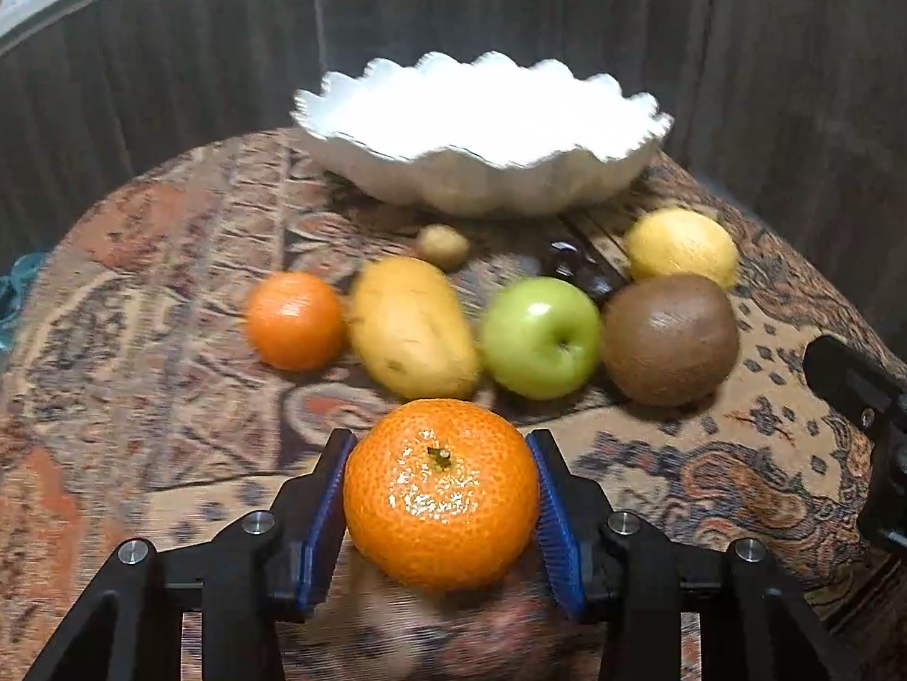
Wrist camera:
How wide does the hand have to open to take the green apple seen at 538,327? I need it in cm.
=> Looks like 4.7 centimeters.
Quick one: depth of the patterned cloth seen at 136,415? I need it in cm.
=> That's 16.6 centimeters.
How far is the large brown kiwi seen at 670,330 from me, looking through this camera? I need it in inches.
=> It's 5.9 inches away.
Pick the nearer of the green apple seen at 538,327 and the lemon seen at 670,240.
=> Should be the green apple.
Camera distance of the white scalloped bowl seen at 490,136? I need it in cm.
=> It's about 37.9 centimeters away.
